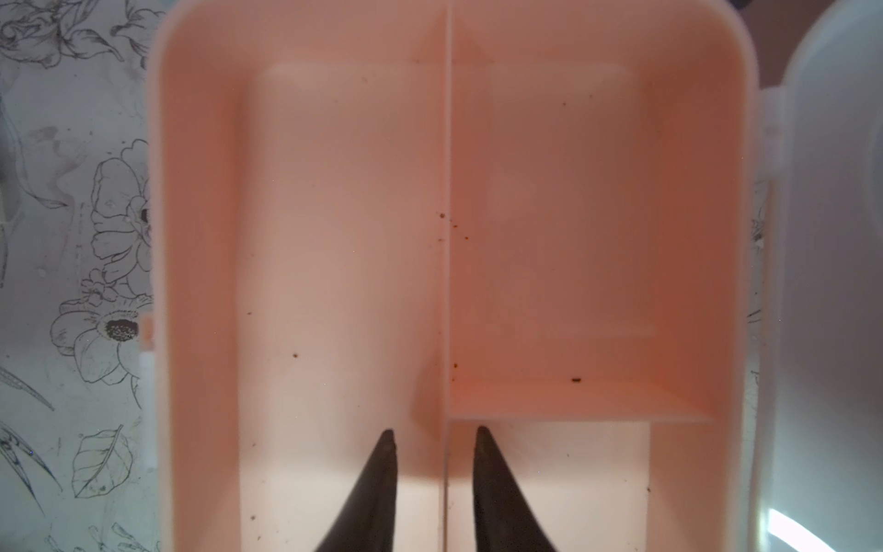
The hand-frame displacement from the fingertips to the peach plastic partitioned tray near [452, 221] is 6 millimetres to the right, 54 millimetres up and 39 millimetres forward.
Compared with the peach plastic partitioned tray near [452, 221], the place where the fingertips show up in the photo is lower.
